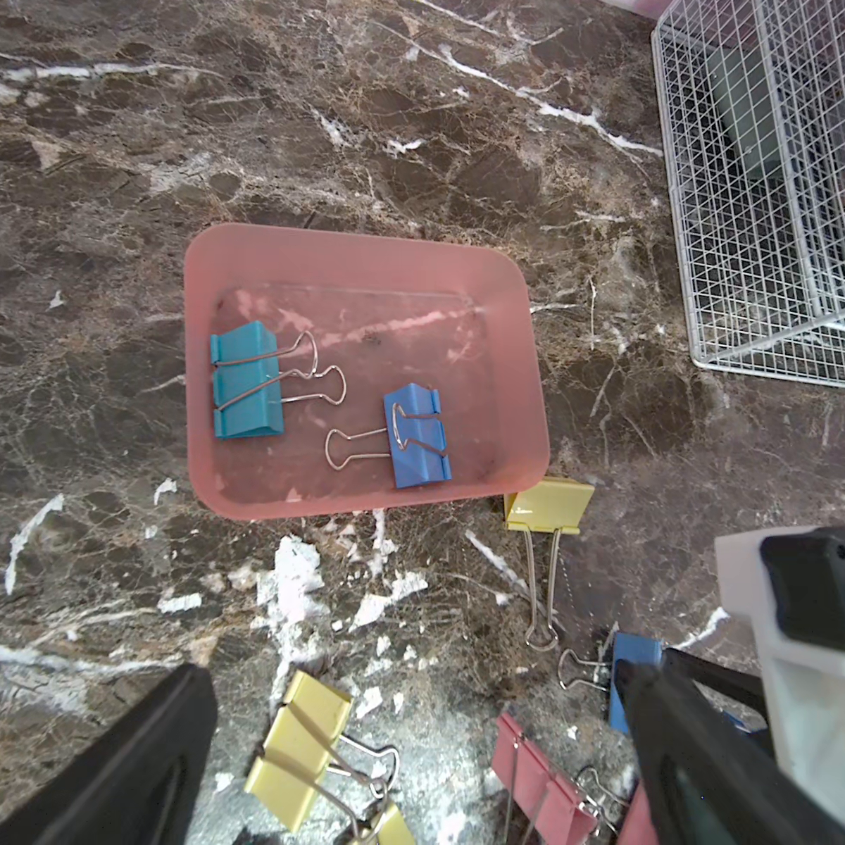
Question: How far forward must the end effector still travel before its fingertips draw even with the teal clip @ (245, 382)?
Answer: 6.3 inches.

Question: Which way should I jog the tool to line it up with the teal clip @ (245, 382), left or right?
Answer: Left.

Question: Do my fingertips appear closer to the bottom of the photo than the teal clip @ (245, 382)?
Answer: Yes.

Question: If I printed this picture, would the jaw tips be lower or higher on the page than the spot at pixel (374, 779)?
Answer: Higher.

